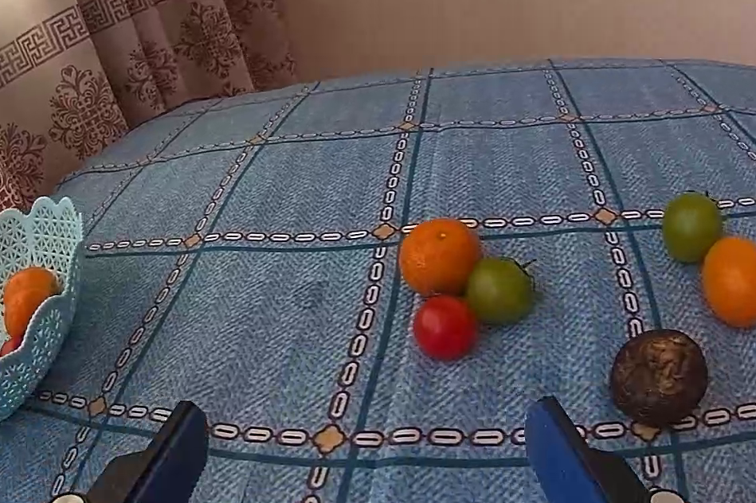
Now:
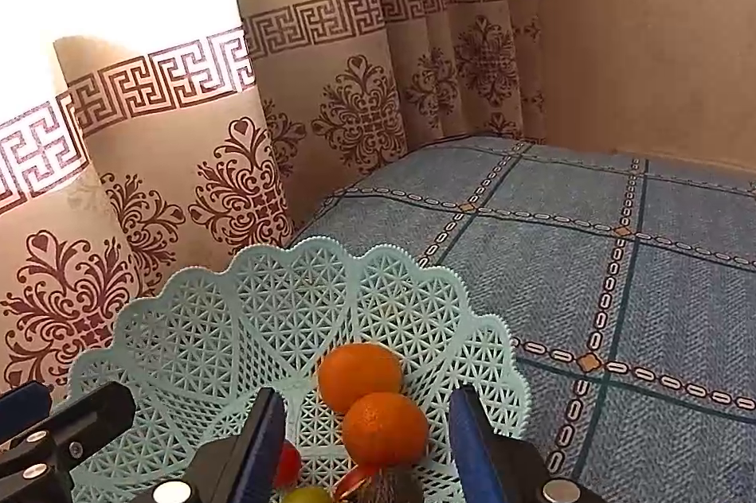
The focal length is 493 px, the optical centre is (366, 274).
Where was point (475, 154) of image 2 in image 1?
[173, 119]
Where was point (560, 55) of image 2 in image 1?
[300, 17]
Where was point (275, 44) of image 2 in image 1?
[8, 75]
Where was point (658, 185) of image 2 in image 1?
[316, 97]
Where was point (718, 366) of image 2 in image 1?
[308, 214]
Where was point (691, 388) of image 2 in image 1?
[275, 237]
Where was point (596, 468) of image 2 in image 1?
[178, 311]
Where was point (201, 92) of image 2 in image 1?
out of view
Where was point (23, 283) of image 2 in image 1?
out of view
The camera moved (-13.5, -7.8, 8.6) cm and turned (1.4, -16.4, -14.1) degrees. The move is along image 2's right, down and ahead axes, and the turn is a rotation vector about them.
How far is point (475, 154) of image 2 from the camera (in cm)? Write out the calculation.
Match in image 1: (173, 119)
Lens distortion: too large to triangulate
Depth ≈ 47.8 cm
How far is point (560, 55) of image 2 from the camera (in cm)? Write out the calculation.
Match in image 1: (300, 17)
Lens distortion: too large to triangulate
Depth ≈ 93.6 cm
